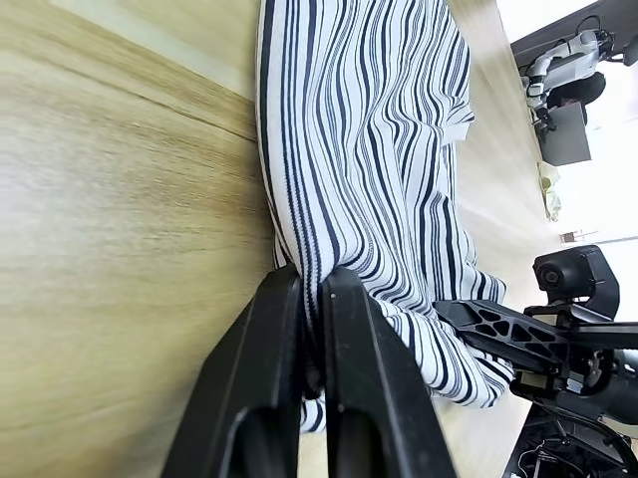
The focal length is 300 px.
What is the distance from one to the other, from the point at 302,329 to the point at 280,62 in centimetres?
9.1

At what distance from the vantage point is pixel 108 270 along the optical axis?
69 millimetres

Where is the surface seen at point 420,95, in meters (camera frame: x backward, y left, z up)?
(-0.194, -0.063, 0.103)

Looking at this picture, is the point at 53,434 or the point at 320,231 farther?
the point at 320,231

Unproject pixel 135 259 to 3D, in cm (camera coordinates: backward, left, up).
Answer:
(-7.3, 4.5, -0.1)

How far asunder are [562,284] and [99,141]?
0.837 ft

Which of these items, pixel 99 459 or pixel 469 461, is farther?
pixel 469 461

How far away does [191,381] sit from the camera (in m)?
0.079

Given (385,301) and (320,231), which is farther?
(385,301)

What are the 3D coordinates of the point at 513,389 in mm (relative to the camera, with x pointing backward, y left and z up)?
(-200, -128, -89)

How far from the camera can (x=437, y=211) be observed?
0.193 m

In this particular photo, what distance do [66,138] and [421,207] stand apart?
0.545 feet

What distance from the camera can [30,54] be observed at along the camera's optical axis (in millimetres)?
62

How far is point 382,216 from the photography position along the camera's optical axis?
14.4cm

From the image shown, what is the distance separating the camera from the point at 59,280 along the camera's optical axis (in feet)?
0.204

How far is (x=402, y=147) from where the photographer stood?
17.4 centimetres

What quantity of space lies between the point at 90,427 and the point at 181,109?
8.3 cm

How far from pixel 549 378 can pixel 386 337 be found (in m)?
0.180

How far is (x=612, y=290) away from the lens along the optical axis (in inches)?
7.46

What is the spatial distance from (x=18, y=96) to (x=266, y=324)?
0.227 feet

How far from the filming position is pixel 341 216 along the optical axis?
4.27 inches

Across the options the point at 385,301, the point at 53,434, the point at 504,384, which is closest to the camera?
the point at 53,434

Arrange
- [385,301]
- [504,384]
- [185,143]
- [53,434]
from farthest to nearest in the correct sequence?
[504,384] > [385,301] > [185,143] > [53,434]
